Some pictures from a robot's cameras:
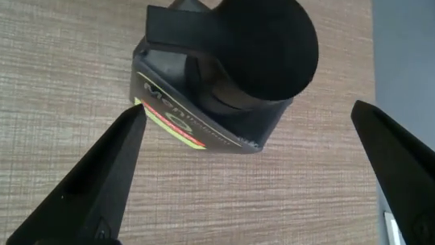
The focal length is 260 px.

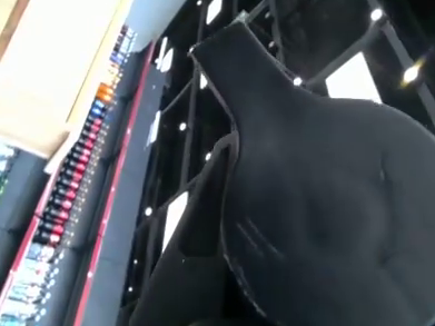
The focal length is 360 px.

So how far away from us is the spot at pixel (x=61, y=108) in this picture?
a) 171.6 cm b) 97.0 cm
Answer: b
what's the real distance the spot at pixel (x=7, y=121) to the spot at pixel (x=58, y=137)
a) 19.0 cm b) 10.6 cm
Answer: b
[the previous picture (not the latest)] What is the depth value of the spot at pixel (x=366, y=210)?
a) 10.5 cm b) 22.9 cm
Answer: b
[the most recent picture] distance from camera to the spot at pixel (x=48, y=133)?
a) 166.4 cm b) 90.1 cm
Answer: b
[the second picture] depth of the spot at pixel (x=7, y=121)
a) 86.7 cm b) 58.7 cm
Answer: a
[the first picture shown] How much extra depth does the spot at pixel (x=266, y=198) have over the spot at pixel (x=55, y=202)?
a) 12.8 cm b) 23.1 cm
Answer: a
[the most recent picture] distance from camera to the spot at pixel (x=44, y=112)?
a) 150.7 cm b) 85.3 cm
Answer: b
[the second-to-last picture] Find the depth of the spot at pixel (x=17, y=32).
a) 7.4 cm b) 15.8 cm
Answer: b
